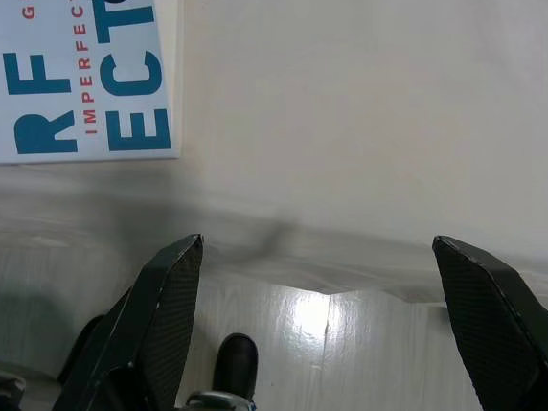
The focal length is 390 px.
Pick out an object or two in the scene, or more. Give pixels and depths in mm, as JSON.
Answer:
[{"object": "book", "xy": [75, 67], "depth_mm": 238}]

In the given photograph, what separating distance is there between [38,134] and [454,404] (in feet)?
2.593

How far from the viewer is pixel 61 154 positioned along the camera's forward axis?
25.3 centimetres

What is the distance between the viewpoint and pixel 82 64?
0.780 feet

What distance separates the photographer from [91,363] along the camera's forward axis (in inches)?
2.60

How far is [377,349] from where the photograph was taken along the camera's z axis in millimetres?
717

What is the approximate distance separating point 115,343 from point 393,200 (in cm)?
21.7

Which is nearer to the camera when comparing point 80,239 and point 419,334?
point 80,239

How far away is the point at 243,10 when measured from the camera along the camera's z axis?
0.268m

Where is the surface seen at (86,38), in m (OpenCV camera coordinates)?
(-0.114, -0.102, 0.234)

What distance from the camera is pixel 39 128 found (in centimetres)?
24.9

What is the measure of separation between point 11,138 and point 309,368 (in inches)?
23.84

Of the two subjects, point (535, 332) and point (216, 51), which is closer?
point (535, 332)

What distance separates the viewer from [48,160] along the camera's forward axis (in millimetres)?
254

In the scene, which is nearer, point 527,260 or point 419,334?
point 527,260

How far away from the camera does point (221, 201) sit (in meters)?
0.257

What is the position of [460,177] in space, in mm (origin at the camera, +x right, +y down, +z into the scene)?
(129, -19, 261)

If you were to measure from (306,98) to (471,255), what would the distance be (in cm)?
19.1
